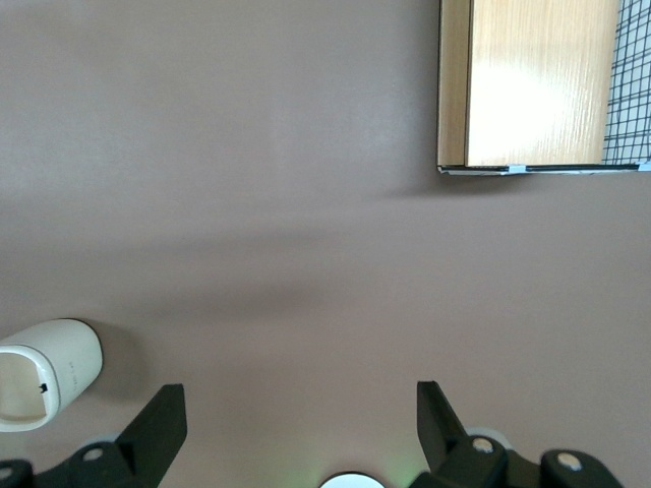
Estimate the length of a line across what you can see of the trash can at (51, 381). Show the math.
Actual size ≈ 15.7 cm
Edges: (51, 320), (51, 419)
Apparent size = 419 - 320 = 99 px
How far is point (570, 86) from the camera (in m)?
0.44
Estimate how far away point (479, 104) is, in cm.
44.5
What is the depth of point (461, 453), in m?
0.09
